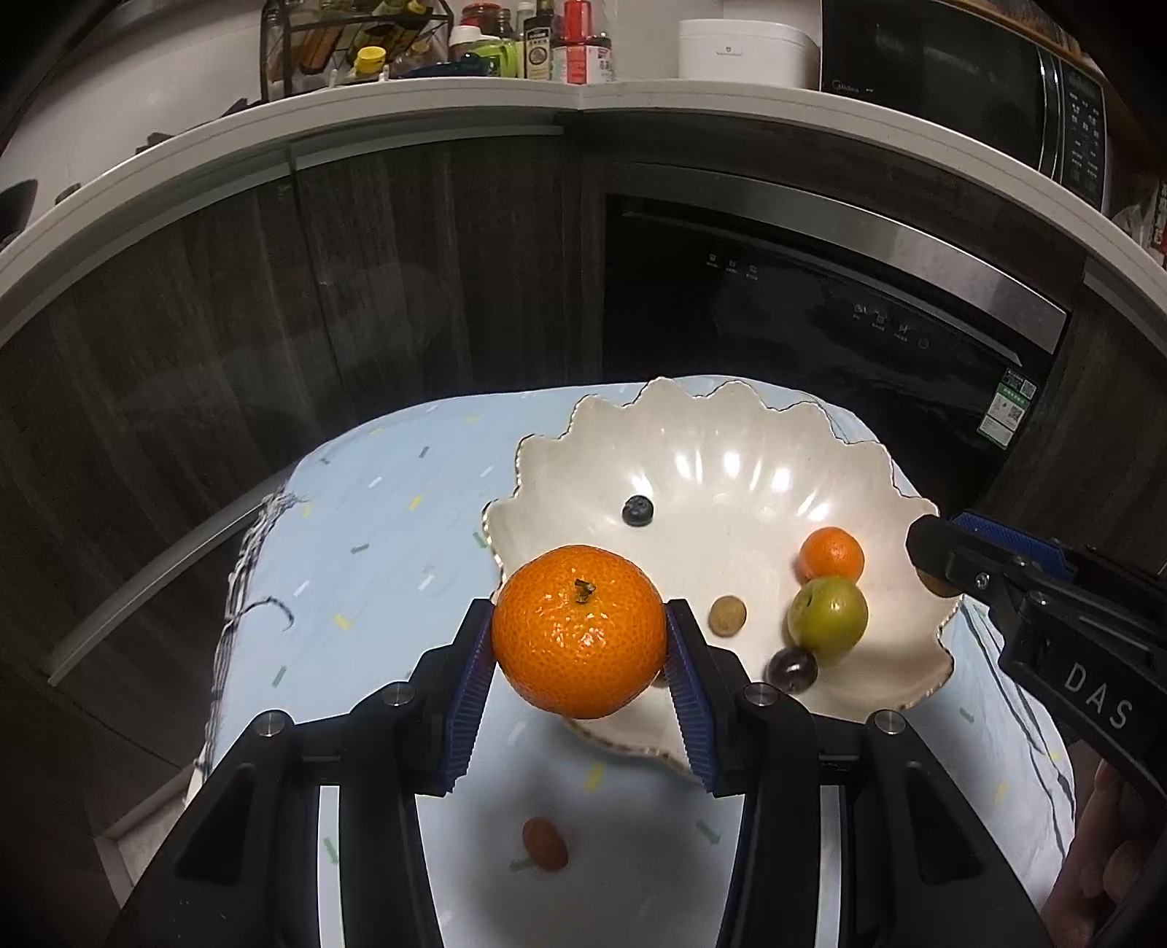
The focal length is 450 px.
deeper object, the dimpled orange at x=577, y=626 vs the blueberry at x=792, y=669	The blueberry.
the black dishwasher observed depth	20 inches.
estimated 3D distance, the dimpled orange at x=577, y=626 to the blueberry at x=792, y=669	7 inches.
